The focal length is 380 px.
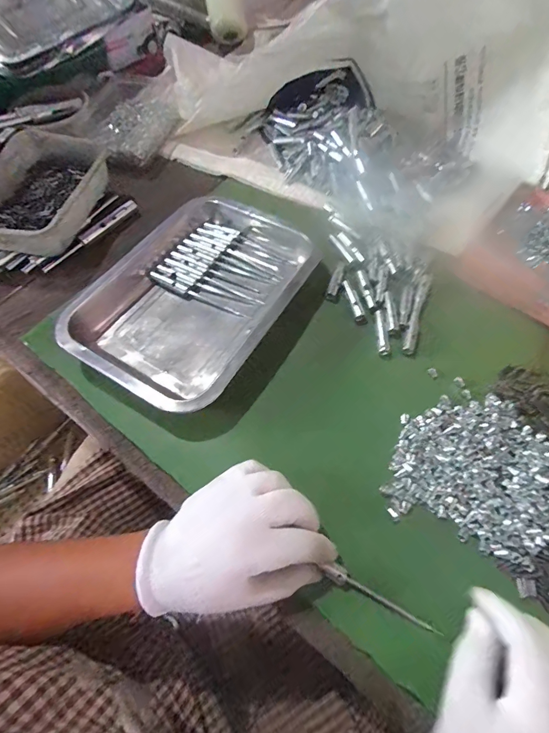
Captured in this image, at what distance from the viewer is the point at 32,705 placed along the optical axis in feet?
0.753

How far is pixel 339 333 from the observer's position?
1.314 feet

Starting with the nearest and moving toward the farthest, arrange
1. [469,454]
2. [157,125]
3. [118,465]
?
[469,454]
[118,465]
[157,125]

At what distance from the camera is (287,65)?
19.64 inches

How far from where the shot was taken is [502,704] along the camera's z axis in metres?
0.220

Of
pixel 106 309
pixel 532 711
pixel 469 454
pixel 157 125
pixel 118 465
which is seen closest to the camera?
pixel 532 711

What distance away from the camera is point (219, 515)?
0.284 meters

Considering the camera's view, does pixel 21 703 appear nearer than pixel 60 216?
Yes

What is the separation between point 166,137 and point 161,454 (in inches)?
19.23

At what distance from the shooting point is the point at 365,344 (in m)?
0.391

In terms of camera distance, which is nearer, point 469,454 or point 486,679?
point 486,679

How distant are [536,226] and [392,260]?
16.6 cm

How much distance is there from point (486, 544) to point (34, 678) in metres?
0.319

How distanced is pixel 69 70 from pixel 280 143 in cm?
39.9

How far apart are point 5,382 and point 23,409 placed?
0.348ft

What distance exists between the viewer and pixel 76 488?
0.468m

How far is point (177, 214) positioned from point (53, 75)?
1.345 ft

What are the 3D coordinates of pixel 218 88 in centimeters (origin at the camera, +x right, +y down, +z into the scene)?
(-7.8, -38.8, 51.5)

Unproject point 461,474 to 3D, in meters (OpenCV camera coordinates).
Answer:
(0.158, 0.091, 0.329)

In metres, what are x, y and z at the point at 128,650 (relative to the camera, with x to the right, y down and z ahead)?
(-0.130, 0.252, 0.359)

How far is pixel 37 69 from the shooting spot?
23.13 inches

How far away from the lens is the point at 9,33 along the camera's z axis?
642mm

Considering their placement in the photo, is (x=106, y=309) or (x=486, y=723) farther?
(x=106, y=309)
